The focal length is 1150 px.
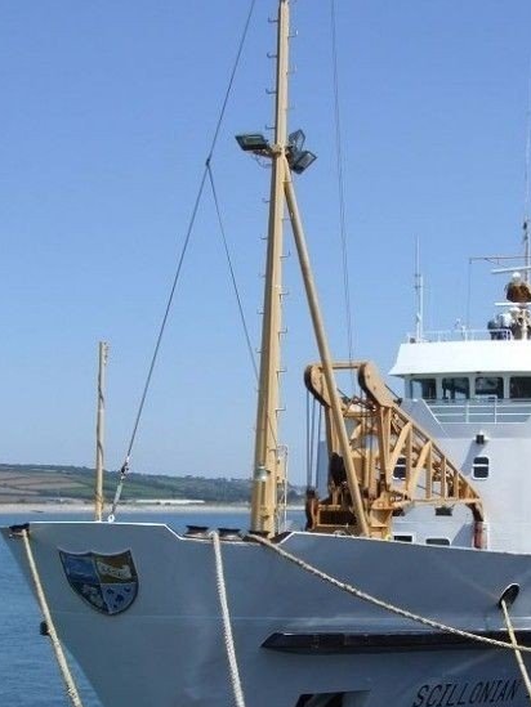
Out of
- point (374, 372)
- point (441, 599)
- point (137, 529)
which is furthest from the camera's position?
point (374, 372)

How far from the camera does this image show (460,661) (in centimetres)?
1045

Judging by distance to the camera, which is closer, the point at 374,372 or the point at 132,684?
the point at 132,684

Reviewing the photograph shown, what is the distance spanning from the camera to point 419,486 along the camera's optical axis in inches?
566

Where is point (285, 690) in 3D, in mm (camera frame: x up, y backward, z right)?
(-2769, -9253, 158)

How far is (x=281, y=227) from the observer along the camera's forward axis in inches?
419

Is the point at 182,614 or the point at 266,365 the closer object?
the point at 182,614

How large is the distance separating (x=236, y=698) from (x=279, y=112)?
548 centimetres

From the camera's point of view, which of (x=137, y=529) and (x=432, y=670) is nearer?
(x=137, y=529)

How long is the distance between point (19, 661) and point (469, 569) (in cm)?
2096

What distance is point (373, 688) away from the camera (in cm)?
977

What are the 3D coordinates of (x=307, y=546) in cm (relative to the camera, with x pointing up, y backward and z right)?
(-154, -906, 33)

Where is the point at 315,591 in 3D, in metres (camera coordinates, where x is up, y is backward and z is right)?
(-1.95, -9.27, 0.40)

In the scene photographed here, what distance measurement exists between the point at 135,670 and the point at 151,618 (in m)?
0.52

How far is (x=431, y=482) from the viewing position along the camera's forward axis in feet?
46.2

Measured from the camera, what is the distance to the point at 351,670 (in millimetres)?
9593

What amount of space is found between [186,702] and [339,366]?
4993mm

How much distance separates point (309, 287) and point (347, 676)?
147 inches

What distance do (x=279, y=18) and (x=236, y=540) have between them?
16.7 ft

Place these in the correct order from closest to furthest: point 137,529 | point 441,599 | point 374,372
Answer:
point 137,529 < point 441,599 < point 374,372

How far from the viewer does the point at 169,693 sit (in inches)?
350

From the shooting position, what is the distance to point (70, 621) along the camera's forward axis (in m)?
9.54

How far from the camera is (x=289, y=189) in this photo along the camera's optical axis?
36.0 ft
